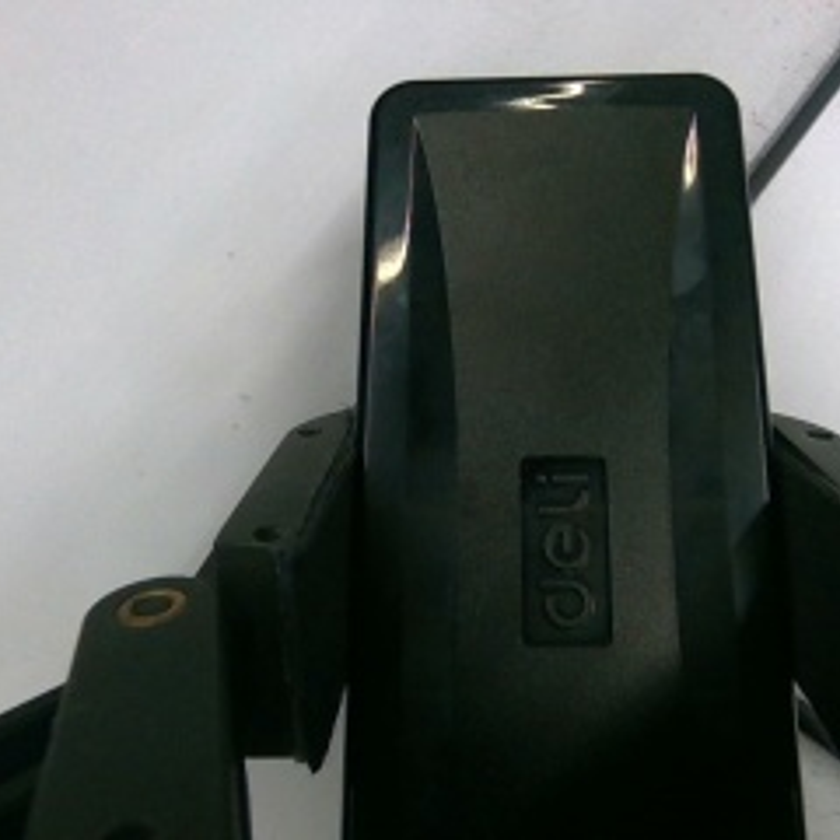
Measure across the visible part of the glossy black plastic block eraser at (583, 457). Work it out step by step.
Real span ≈ 4.2 cm
Edges: (363, 461), (766, 455)
Span in pixels = √((766 - 363)² + (461 - 455)²) = 403 px
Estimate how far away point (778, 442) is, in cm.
8.5
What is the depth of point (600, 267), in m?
0.085
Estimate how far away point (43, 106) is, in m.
0.156
